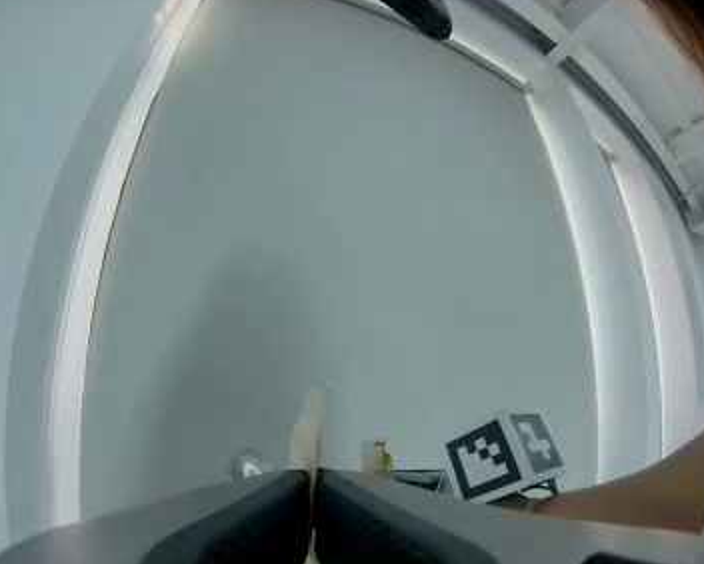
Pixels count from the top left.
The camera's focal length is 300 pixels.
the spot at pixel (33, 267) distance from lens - 10.3 inches
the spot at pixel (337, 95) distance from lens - 31.7 inches
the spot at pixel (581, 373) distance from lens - 37.5 inches
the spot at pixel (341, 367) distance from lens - 21.9 inches
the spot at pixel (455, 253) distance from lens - 31.3 inches
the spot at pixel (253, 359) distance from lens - 19.2 inches
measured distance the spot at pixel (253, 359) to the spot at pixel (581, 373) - 44.3 inches
